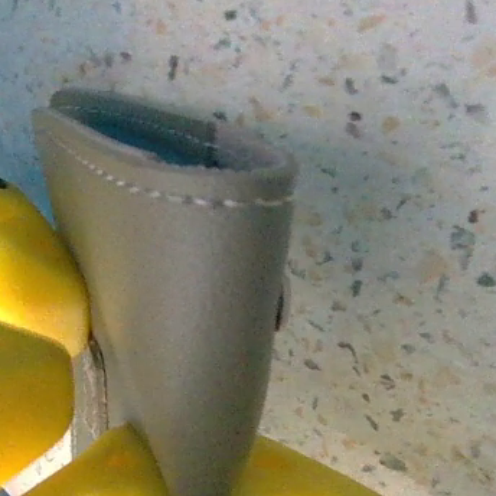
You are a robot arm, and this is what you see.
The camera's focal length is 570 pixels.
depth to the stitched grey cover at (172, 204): 6 cm
